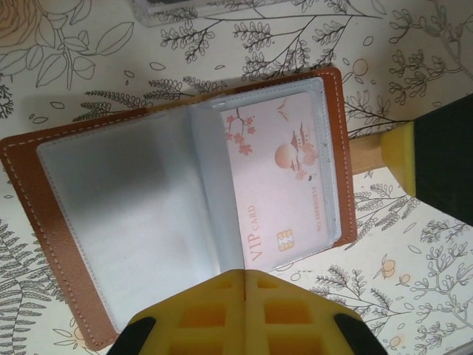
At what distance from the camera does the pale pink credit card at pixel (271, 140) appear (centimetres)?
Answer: 14.3 cm
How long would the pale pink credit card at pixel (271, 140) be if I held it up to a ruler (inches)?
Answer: 3.5 in
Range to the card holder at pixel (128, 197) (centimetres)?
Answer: 13.3 cm
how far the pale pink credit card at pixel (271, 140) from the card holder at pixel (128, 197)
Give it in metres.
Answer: 0.073 m
